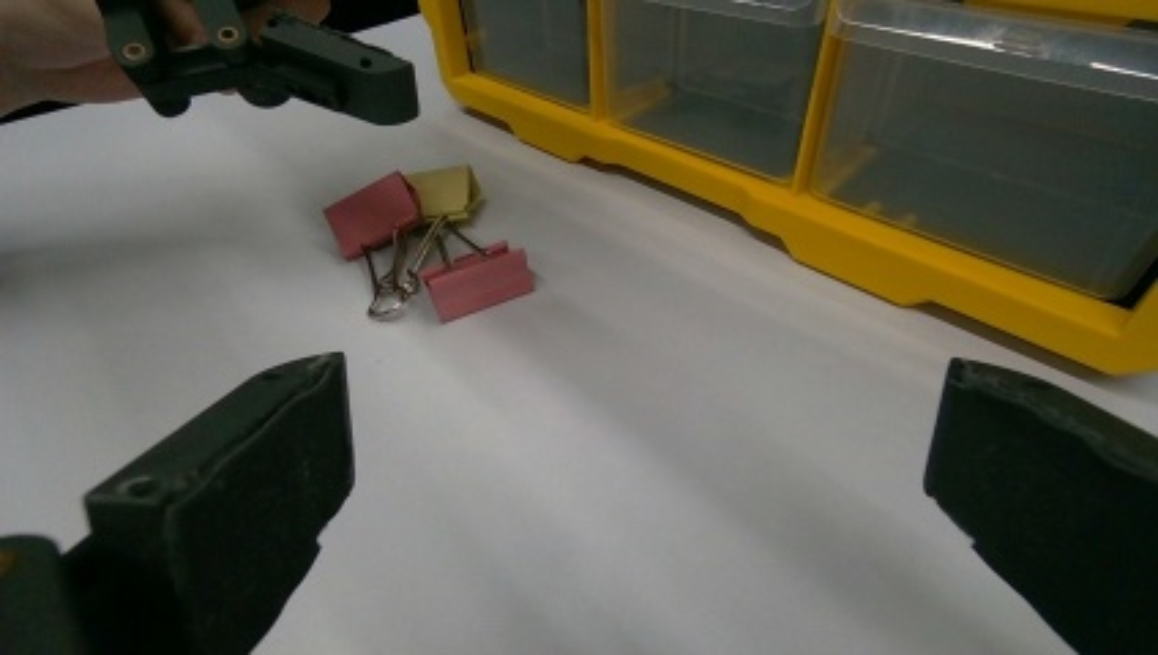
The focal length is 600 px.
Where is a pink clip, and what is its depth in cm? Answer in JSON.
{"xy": [479, 279], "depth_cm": 24.5}
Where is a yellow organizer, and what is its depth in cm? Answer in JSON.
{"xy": [869, 121], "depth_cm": 22.0}
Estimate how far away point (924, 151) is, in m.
0.211
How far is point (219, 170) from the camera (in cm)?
36.8
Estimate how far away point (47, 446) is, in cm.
21.3
